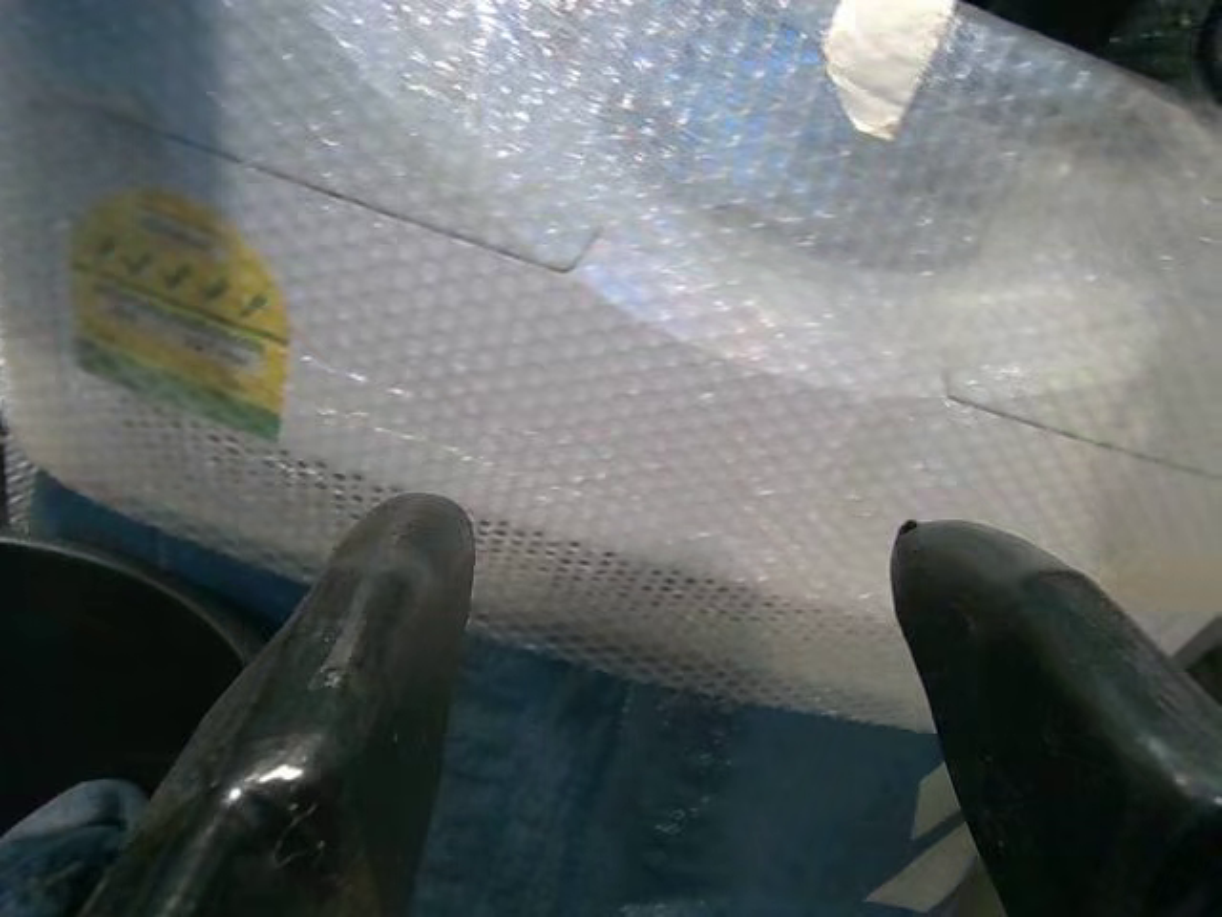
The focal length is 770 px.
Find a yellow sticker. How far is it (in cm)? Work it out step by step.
Position in the image: (180, 304)
Opposite edges: (72, 262), (287, 342)
Apparent size = sqrt((287 - 72)**2 + (342 - 262)**2) = 229 px
Actual size ~ 7.8 cm
Depth = focal length * actual size / apparent size = 770 * 7.8 / 229 = 26.2 cm
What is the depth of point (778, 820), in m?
0.414
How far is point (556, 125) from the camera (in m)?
0.239
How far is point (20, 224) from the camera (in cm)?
26.3
